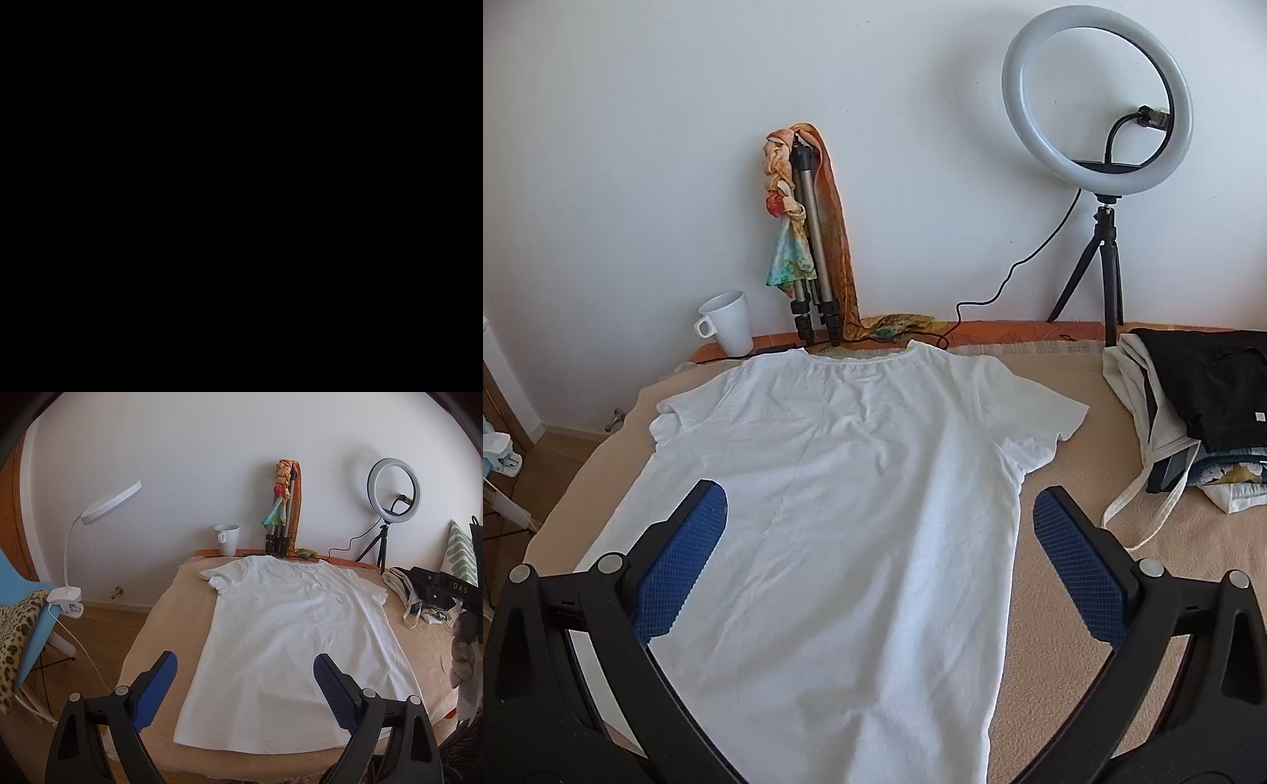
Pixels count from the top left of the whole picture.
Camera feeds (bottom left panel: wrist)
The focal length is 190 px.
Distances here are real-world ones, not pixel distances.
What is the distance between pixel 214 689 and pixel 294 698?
0.379ft

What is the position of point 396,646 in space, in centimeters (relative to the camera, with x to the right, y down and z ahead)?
(33.7, 10.1, 29.4)

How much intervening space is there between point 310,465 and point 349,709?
66.0 centimetres

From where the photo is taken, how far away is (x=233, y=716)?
0.210 m

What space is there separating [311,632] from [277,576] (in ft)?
0.680

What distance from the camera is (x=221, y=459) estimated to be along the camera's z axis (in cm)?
46.6

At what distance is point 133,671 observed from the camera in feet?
0.816

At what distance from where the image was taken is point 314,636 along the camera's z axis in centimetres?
32.2

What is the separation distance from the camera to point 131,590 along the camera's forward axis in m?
0.792

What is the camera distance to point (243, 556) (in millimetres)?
596

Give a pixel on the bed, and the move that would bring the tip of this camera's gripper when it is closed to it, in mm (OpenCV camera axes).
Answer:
(169, 621), offset (-147, 8, 214)

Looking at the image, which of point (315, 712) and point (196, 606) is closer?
point (315, 712)

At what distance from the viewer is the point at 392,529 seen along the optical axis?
0.546m

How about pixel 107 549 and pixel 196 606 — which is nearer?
pixel 196 606

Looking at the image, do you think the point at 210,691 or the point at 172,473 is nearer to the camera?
the point at 210,691

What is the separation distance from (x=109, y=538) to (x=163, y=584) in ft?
1.129

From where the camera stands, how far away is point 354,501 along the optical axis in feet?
1.687

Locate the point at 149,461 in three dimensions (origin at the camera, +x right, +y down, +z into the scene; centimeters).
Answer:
(-33.7, -49.3, 45.2)
